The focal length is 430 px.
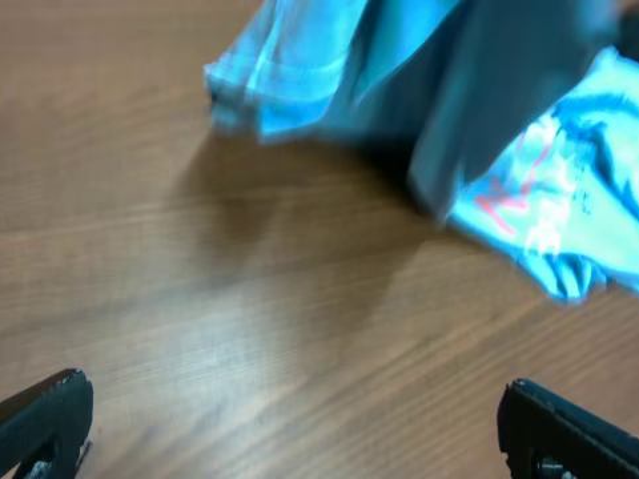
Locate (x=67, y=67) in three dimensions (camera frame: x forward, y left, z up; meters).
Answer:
(0.371, 0.224, 0.153)

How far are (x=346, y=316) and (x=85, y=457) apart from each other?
0.675 feet

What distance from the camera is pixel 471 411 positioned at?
1.151ft

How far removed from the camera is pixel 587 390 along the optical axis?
0.39 meters

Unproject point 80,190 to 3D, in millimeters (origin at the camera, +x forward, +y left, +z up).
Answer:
(330, 188, 38)

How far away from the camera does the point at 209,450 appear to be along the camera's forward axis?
0.937 ft

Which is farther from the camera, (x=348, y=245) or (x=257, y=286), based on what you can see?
(x=348, y=245)

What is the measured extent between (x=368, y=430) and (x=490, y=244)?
0.22 meters

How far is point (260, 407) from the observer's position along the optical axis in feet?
1.00

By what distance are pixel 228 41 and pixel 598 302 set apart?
45.2 cm

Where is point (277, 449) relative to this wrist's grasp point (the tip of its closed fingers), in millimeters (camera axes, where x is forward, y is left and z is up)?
(203, 24, -112)

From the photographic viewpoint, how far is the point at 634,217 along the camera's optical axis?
473mm

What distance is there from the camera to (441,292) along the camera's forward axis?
0.39m

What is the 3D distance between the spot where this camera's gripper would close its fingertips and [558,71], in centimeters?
23.6

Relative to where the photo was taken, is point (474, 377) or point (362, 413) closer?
point (362, 413)

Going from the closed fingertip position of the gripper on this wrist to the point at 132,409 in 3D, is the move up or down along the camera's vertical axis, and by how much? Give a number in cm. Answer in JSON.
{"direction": "down", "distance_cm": 7.9}

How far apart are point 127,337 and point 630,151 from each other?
53.5 cm

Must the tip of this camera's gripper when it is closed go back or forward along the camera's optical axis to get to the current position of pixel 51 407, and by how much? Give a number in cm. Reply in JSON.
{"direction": "back", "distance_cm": 1.7}

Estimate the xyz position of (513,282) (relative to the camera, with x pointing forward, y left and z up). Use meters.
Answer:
(0.415, -0.182, -0.041)

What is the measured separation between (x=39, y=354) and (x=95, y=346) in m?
0.04

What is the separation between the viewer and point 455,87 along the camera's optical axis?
0.29 metres

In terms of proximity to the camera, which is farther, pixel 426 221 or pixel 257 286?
pixel 426 221

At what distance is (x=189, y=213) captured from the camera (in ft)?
1.15

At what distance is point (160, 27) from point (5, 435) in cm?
44.1

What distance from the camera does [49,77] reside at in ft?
1.19
